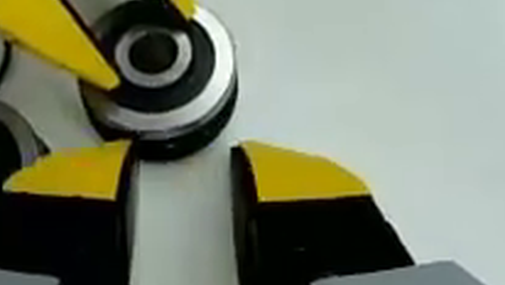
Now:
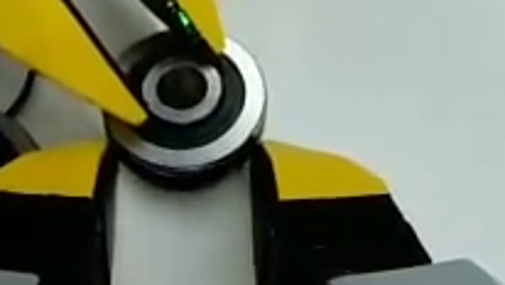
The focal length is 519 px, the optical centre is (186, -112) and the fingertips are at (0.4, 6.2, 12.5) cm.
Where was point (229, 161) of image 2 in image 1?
[200, 126]
